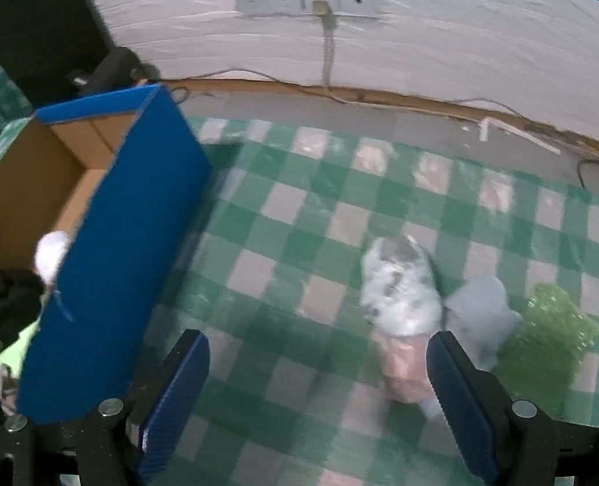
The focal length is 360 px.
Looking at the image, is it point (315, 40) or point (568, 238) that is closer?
point (568, 238)

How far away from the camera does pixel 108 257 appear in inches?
8.85

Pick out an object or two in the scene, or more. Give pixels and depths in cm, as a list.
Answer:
- tablecloth (275,241): 30.1 cm

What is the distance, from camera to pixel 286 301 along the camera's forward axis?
11.04 inches

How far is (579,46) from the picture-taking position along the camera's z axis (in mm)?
503

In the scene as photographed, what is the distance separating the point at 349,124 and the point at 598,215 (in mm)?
692

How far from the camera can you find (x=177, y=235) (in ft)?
1.01

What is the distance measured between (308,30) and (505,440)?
2.930 feet

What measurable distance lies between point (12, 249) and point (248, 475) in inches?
14.11

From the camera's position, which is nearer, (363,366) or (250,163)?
(363,366)

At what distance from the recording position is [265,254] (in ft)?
0.97

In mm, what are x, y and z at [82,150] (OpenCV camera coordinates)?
(-273, -115, 376)

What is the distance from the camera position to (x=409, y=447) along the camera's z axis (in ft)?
0.73

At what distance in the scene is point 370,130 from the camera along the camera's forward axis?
2.789 ft

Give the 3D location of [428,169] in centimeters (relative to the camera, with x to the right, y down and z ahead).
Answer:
(11.7, -6.7, 30.5)

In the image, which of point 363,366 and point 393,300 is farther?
point 363,366

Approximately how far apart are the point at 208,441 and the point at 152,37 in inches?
42.43

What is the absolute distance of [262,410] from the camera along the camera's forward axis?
0.24 meters
